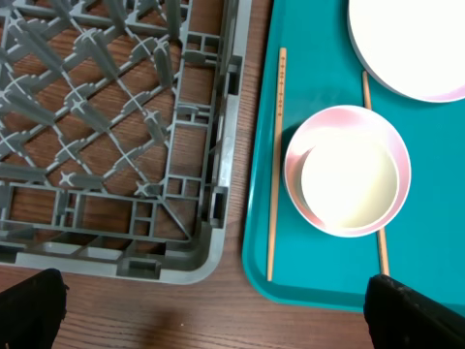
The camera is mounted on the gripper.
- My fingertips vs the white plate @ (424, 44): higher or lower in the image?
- lower
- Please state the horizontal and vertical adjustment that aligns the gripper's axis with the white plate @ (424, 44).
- right 22.9 centimetres; up 5.1 centimetres
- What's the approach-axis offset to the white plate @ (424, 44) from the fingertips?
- 30.3 centimetres
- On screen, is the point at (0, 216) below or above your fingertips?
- above
